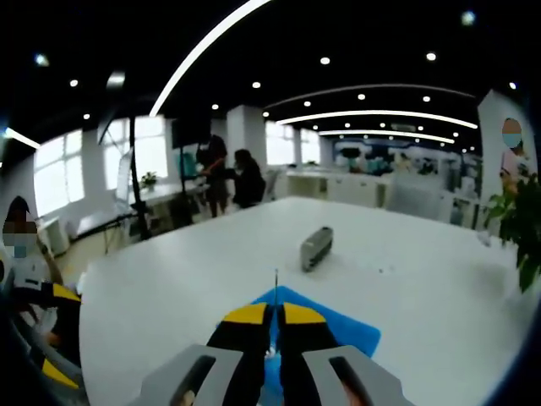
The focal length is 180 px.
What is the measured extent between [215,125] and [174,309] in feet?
15.792

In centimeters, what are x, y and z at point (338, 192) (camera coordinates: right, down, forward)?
(97.3, -34.9, 250.4)

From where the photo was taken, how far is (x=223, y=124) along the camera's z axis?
167.02 inches

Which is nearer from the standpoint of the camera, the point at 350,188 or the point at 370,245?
the point at 370,245

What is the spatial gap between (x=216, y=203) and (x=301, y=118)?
3.662 m

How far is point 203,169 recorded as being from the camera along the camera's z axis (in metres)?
2.171

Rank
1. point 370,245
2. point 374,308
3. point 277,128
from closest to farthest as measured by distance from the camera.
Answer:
point 374,308
point 370,245
point 277,128

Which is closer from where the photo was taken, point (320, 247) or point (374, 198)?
point (320, 247)

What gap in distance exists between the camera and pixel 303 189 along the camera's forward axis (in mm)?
3469

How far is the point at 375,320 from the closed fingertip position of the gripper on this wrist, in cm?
22.2

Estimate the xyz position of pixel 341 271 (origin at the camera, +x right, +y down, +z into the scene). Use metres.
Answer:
(0.156, 0.125, 0.374)

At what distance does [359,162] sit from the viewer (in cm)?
458.8

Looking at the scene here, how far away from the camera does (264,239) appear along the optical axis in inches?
21.89

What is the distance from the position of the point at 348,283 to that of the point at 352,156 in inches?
201.89

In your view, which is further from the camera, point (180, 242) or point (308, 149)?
point (308, 149)

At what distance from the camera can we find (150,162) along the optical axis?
11.102 feet

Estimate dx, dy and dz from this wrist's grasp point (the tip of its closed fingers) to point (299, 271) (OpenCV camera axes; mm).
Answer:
(57, 63, 264)

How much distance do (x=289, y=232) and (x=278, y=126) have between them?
16.838 feet

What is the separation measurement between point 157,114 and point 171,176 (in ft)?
5.407

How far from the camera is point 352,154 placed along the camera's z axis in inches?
179.92

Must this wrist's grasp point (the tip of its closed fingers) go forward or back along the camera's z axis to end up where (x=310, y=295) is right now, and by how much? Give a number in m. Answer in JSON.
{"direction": "forward", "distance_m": 0.183}

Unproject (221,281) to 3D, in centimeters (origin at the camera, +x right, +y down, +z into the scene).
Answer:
(-11.1, 14.0, 35.7)

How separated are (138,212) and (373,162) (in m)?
5.237

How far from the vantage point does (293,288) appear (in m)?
0.333

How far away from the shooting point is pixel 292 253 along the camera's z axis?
46.9 centimetres

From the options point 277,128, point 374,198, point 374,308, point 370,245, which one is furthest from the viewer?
point 277,128

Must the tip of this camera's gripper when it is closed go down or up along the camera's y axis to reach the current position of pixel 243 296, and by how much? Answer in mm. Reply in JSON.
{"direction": "down", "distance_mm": 90}
